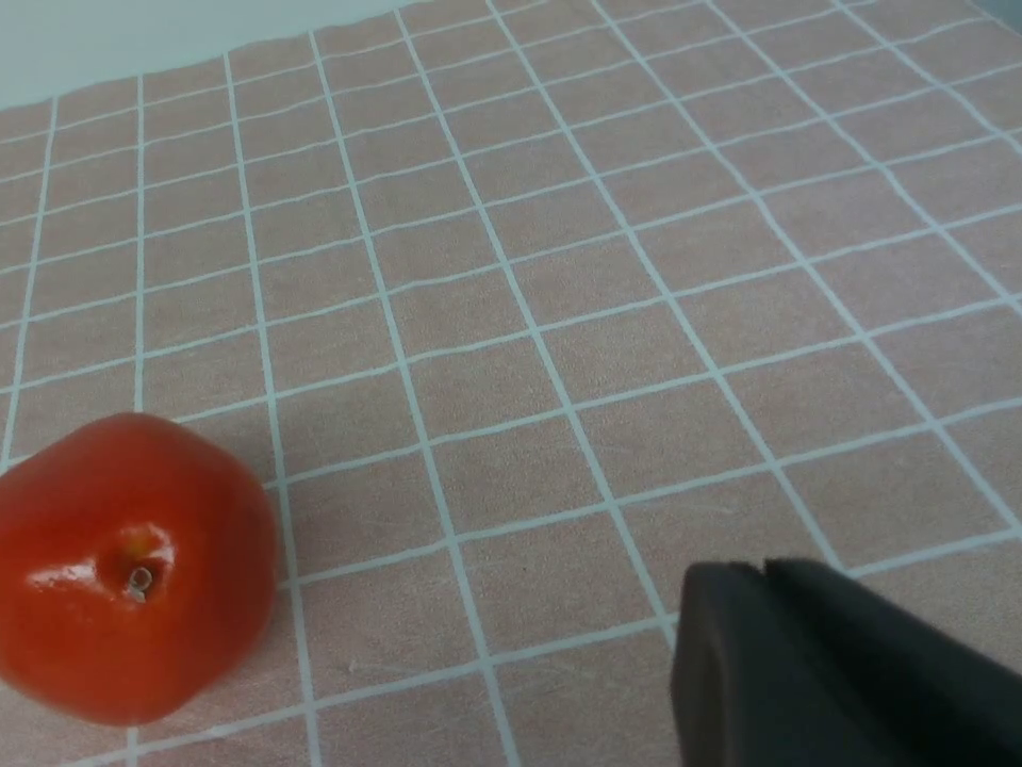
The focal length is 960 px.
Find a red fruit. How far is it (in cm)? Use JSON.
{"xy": [119, 544], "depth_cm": 21.7}
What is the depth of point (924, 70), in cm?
40.5
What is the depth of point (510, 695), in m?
0.247
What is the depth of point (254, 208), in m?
0.427
